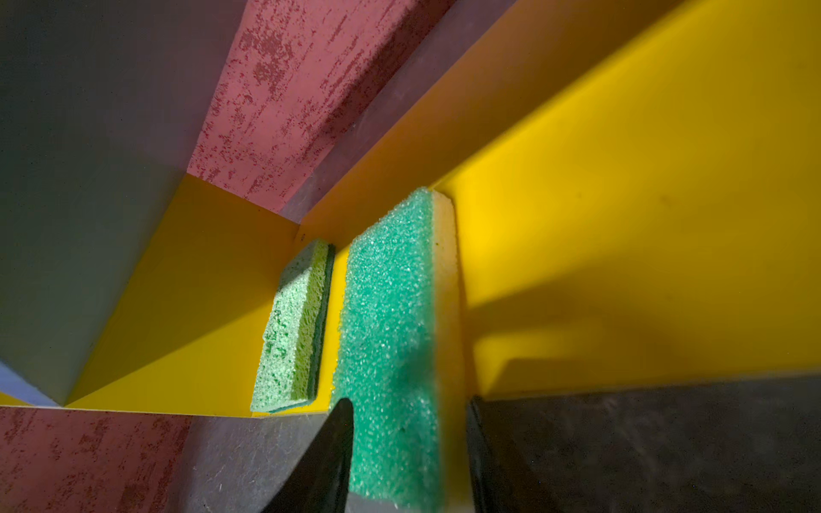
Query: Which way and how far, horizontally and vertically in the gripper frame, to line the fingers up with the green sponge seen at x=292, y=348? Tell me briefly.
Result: Go 2.9 inches to the left and 2.1 inches down.
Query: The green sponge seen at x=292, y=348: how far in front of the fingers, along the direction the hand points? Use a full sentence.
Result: Along the gripper's pointing direction, the green sponge seen at x=292, y=348 lies ahead of the fingertips by 3.2 inches.
